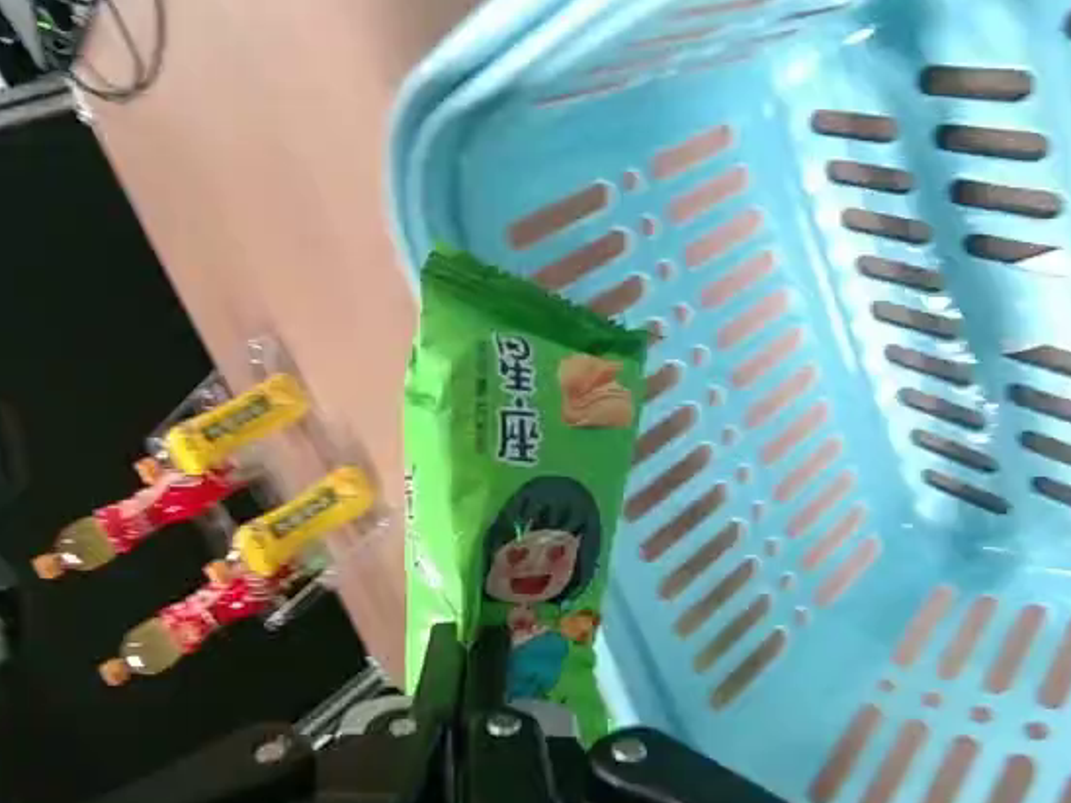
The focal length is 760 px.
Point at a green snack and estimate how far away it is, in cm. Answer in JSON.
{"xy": [524, 385], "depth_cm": 14.4}
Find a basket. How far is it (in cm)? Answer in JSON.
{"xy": [833, 155], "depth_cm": 31.6}
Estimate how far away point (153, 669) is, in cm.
93.9
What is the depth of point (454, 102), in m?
0.208
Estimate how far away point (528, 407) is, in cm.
14.5
